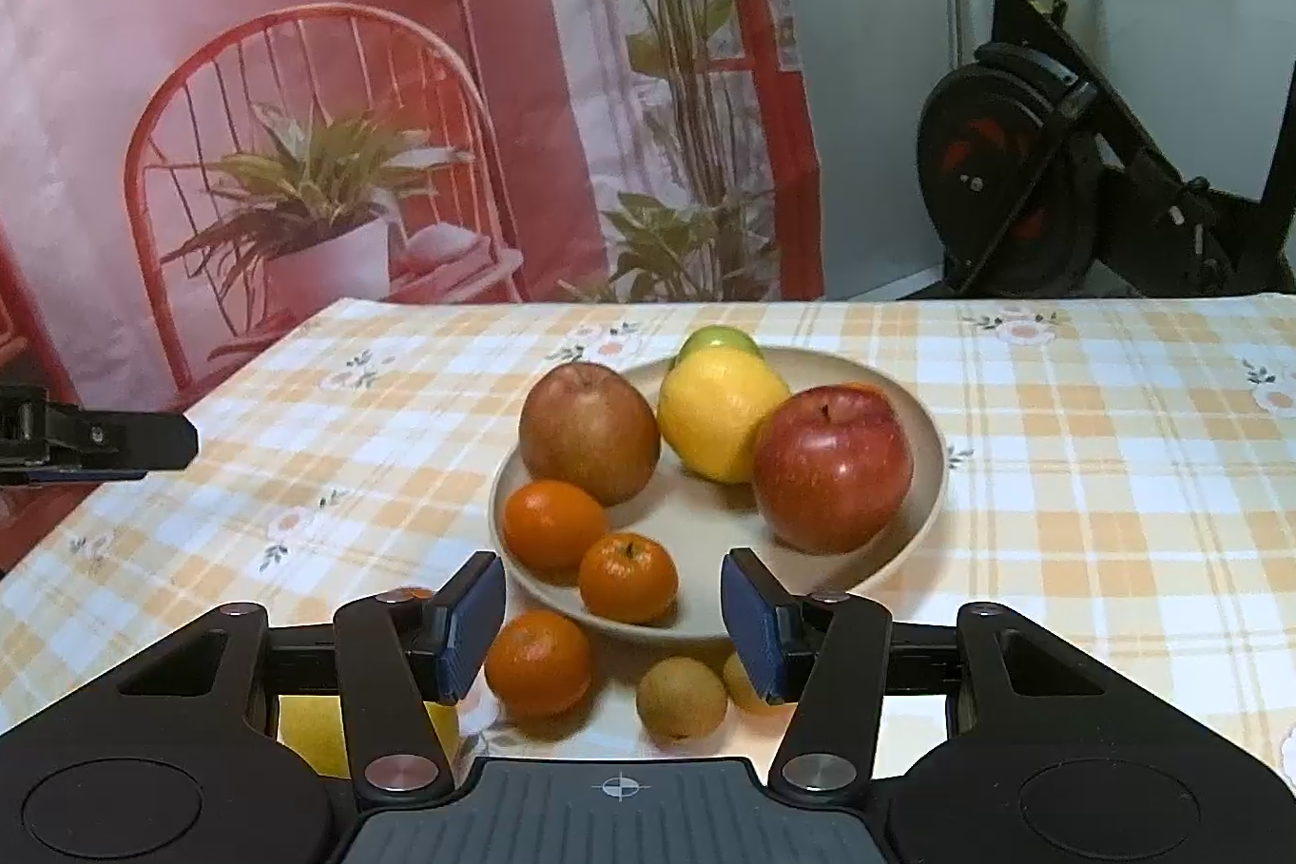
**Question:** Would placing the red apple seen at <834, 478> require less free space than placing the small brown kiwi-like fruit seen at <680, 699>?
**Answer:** no

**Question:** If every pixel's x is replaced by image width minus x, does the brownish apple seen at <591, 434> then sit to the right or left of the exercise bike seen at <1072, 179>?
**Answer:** right

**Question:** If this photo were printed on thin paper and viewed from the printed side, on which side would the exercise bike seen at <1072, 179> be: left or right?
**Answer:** right

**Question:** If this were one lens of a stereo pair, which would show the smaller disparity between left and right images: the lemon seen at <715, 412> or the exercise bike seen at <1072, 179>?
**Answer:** the exercise bike

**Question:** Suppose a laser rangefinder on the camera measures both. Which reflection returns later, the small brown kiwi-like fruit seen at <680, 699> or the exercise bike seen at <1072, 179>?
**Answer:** the exercise bike

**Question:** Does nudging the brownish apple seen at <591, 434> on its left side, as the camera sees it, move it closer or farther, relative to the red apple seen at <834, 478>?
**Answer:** closer

